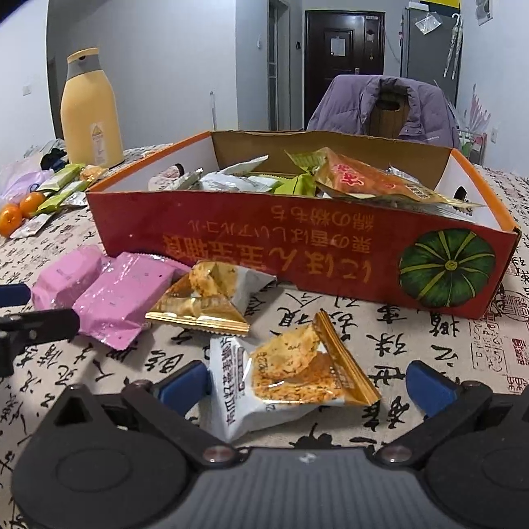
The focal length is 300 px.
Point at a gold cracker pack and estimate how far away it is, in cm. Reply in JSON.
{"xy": [267, 384], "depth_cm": 12.0}
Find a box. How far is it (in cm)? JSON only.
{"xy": [356, 250], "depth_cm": 17.5}
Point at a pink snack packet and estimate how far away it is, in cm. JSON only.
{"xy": [112, 309], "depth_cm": 16.4}
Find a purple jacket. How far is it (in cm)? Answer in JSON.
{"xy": [344, 109], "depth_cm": 98.8}
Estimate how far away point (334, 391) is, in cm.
11.6
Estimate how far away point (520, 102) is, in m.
0.99
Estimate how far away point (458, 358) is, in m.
0.16
